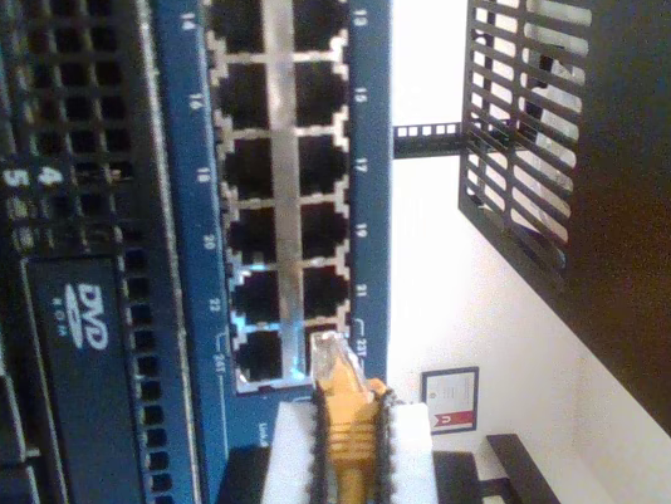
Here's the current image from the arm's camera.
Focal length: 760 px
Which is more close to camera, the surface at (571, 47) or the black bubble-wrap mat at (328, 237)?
Can't see any black bubble-wrap mat
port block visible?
Yes
